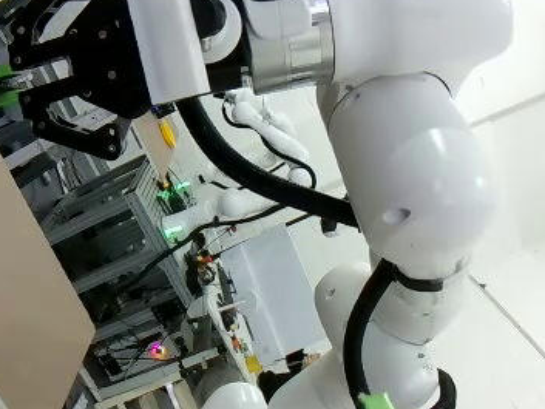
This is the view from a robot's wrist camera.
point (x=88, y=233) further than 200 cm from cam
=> yes
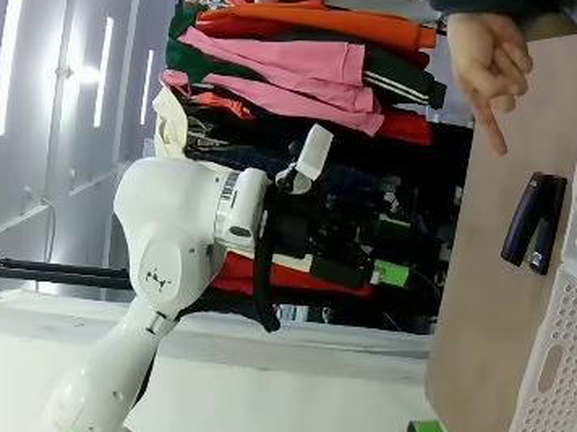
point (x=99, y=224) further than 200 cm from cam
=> yes
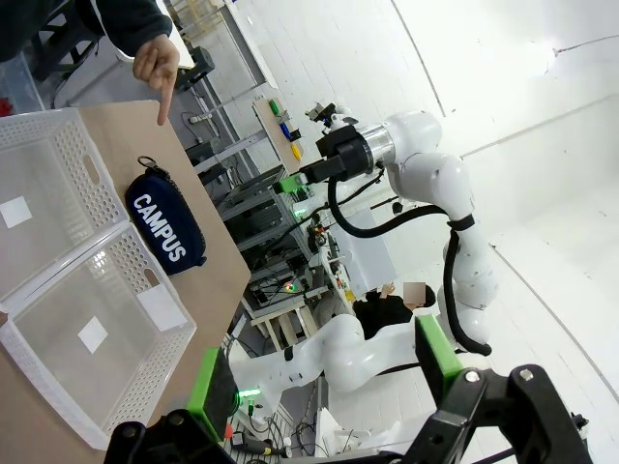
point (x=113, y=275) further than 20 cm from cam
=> yes
